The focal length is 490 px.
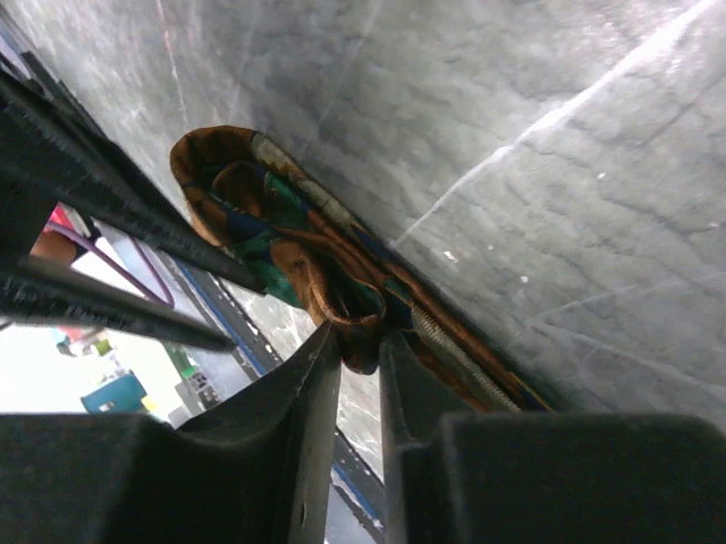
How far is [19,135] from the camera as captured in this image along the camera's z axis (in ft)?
0.371

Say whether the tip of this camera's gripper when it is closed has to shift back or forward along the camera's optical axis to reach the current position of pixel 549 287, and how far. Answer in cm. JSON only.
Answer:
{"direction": "back", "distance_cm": 4.7}

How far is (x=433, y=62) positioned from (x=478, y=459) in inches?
3.34

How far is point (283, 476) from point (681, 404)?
76 mm

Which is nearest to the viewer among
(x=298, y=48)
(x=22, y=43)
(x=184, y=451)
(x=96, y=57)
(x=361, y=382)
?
(x=184, y=451)

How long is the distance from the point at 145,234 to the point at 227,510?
9.5cm

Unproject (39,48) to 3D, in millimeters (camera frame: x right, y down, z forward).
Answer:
(-303, -210, 464)

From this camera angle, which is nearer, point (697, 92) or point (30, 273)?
point (697, 92)

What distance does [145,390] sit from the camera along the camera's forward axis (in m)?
2.581

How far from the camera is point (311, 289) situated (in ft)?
0.502

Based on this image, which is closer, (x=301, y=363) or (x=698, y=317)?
(x=698, y=317)

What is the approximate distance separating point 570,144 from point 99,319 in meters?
0.118

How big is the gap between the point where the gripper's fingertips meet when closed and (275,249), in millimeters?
37

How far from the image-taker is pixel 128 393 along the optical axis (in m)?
2.575

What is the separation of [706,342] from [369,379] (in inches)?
5.98

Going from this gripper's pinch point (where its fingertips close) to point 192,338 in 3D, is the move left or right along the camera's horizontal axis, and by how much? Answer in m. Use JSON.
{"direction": "left", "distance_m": 0.048}

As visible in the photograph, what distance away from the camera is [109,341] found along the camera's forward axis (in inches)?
111.60

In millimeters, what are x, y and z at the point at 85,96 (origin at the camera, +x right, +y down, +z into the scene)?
(-226, -143, 405)

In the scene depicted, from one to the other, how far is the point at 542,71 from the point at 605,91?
11 mm

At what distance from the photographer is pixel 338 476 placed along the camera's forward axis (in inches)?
14.22

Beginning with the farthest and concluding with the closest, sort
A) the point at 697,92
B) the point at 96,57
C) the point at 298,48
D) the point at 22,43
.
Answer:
the point at 22,43 → the point at 96,57 → the point at 298,48 → the point at 697,92

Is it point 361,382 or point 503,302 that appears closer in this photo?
point 503,302

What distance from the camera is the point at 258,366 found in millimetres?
397

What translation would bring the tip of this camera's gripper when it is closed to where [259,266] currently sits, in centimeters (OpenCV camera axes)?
(-3.2, -2.0, 1.1)

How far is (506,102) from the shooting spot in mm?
88

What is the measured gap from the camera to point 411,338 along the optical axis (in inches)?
5.76

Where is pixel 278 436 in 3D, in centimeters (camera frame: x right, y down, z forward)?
(-1.1, 2.2, 6.6)
